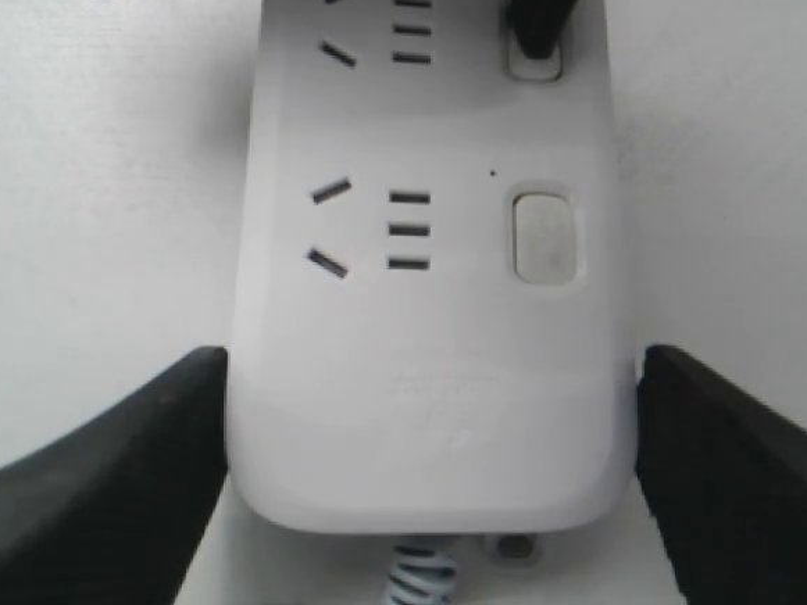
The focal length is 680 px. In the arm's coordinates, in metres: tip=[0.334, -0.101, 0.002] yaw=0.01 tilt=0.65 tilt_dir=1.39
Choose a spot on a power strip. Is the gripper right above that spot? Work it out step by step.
Power strip: at (432, 382)
Going straight down, the gripper lands at: (441, 423)
Offset right in the image ≈ -0.003 m
Offset up in the image ≈ 0.007 m
Image right, in the arm's axes = (cos(yaw), sin(yaw)) = (cos(0.01), sin(0.01)) = (1.000, 0.010)
Image up, in the arm's axes = (-sin(yaw), cos(yaw)) = (-0.010, 1.000)
Move = offset right × image right + offset up × image up = -0.003 × (1.000, 0.010) + 0.007 × (-0.010, 1.000) = (-0.003, 0.007) m
New position = tip + move = (0.334, -0.101) + (-0.003, 0.007) = (0.331, -0.094) m
Distance to move = √((-0.003)² + 0.007²) = 0.008 m
Lined up (within 0.02 m)? 0.008 < 0.02, so yes
